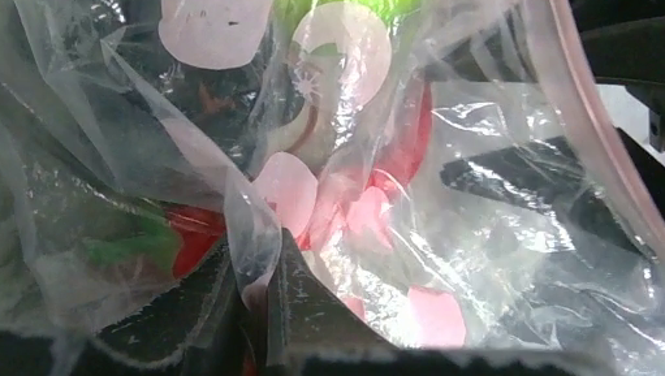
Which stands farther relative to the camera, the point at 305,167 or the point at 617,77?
the point at 617,77

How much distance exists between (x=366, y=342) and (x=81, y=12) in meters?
0.097

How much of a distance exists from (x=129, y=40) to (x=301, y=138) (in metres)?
0.045

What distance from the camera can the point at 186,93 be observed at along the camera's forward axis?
0.124 m

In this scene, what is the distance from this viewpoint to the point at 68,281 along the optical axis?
0.458 ft

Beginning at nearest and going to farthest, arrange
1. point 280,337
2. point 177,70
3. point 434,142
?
1. point 280,337
2. point 177,70
3. point 434,142

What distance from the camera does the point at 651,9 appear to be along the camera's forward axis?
0.189 meters

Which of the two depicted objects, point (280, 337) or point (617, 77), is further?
point (617, 77)

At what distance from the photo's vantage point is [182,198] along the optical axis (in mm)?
134

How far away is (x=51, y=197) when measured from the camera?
0.136 metres

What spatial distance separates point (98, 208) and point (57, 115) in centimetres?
2.6

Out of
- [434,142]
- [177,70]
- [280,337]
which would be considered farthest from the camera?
[434,142]

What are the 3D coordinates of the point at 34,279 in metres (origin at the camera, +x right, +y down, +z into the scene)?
(-0.078, 0.024, 0.141)

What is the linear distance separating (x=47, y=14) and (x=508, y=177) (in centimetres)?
14.1

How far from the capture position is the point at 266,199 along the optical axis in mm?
132

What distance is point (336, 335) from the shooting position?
0.080 metres

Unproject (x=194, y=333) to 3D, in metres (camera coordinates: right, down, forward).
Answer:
(-0.019, 0.020, 0.078)

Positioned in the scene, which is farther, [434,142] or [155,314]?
[434,142]

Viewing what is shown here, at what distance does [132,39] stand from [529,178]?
0.129 metres

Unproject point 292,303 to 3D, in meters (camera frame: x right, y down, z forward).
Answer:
(-0.007, 0.019, 0.091)

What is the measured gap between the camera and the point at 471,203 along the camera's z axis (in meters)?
0.183

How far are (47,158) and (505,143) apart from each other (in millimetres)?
135

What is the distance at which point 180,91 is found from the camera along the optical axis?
0.124m
